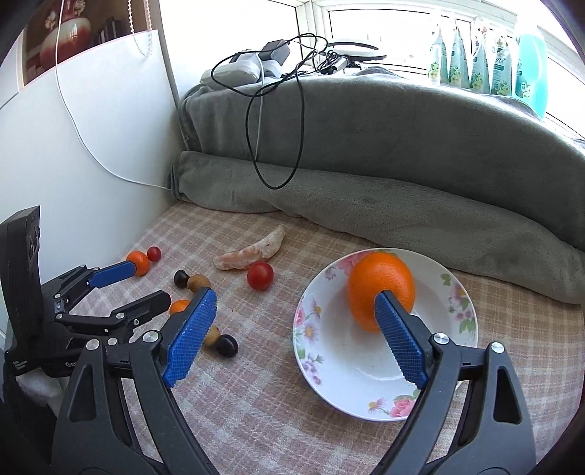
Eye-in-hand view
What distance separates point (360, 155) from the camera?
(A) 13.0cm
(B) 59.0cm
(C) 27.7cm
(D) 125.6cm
C
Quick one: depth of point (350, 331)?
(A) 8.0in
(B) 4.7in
A
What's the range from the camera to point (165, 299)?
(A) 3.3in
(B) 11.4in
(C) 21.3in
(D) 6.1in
D
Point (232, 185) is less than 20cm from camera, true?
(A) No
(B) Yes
A
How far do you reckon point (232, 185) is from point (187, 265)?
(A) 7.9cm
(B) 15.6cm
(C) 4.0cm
B
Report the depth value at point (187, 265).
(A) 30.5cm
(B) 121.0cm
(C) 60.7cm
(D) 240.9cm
A
